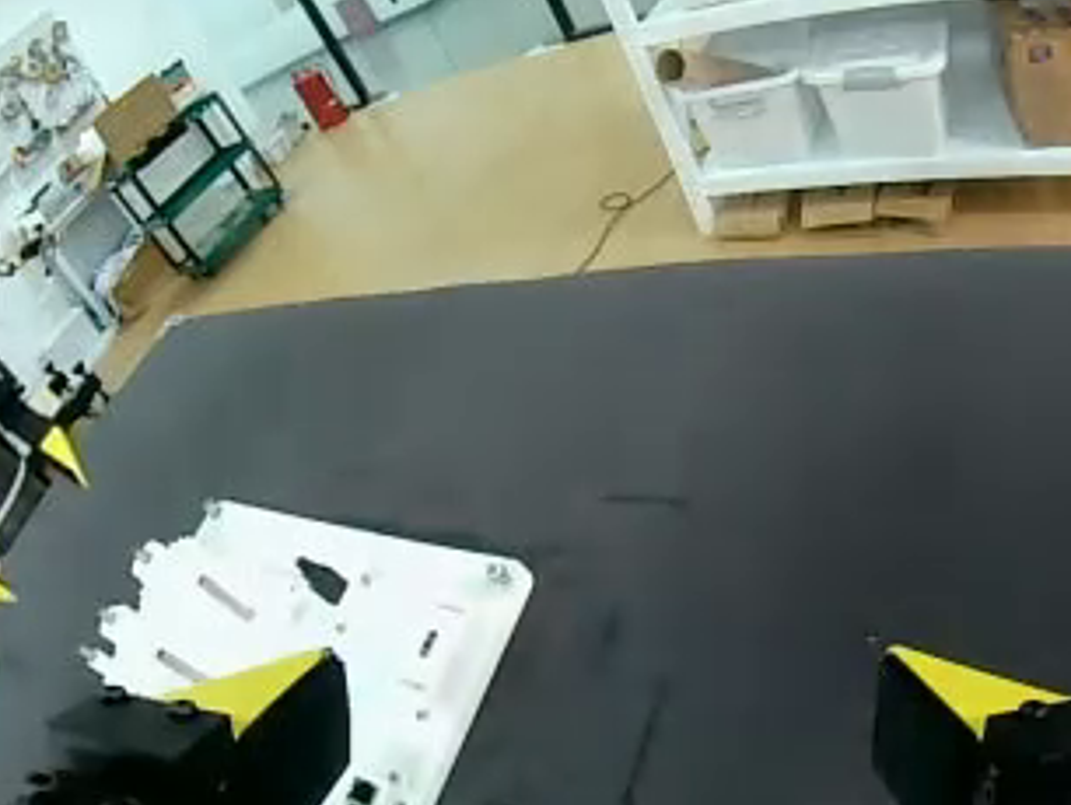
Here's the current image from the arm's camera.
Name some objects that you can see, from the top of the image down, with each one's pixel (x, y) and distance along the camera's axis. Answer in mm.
1. white plastic bin: [876, 78], 1303 mm
2. red fire extinguisher: [320, 96], 3486 mm
3. cardboard box: [145, 110], 2683 mm
4. white plastic bin: [761, 120], 1490 mm
5. cardboard box: [908, 201], 1479 mm
6. cardboard box: [838, 204], 1555 mm
7. cardboard box: [764, 215], 1659 mm

